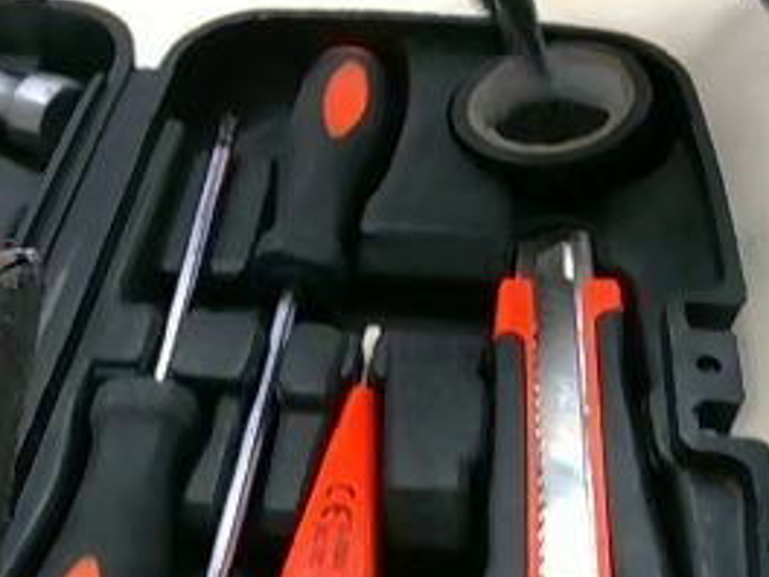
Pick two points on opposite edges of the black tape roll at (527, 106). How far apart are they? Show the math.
Real size ≈ 4.9 cm
Opposite edges: (455, 106), (648, 106)
Size in pixels = 648 − 455 = 193 px
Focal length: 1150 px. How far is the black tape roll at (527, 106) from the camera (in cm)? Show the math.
Depth = focal length × real size ÷ size in pixels = 1150 × 4.9 ÷ 193 = 29.2 cm
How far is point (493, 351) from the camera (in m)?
0.25
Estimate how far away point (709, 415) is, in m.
0.23
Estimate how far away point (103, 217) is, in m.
0.27
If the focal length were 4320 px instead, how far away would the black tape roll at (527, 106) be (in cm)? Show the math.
Depth = focal length × real size ÷ size in pixels = 4320 × 4.9 ÷ 193 = 109.7 cm
